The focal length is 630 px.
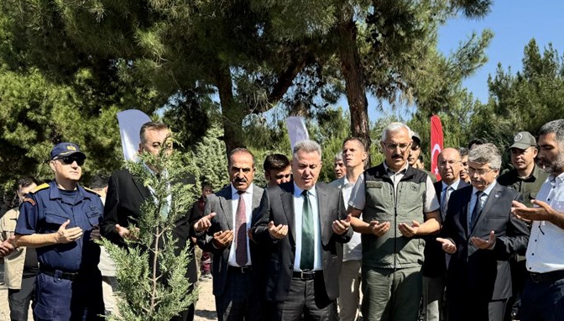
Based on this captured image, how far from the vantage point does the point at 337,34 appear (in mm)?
10726

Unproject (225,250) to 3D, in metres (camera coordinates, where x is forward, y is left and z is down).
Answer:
(5.34, 0.48, 0.77)

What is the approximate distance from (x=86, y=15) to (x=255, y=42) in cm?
320

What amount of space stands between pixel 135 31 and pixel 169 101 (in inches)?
98.0

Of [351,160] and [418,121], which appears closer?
[351,160]

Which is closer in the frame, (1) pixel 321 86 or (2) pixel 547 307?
(2) pixel 547 307

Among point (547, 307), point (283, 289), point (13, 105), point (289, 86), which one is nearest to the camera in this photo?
point (547, 307)

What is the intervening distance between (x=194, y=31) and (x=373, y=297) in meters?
7.39

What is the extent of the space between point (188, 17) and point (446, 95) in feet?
18.2

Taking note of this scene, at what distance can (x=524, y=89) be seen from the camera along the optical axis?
26.1m

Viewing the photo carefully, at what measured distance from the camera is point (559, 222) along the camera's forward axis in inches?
160

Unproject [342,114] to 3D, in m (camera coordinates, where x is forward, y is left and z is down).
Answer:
(15.56, -1.50, -1.13)

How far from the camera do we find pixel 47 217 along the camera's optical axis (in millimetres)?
5026

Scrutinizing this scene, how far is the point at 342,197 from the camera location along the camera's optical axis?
17.4 ft

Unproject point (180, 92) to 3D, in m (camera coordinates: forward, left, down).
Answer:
(13.06, 2.06, -1.38)

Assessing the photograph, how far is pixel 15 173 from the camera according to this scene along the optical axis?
20.0 meters

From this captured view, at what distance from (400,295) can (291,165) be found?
145cm

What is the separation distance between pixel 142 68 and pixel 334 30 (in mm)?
3500

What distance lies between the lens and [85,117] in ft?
59.6

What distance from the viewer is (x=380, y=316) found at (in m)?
5.20

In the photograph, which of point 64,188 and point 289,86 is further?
point 289,86

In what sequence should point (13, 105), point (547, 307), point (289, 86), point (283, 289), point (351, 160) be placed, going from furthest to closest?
1. point (13, 105)
2. point (289, 86)
3. point (351, 160)
4. point (283, 289)
5. point (547, 307)

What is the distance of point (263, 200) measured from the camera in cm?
519
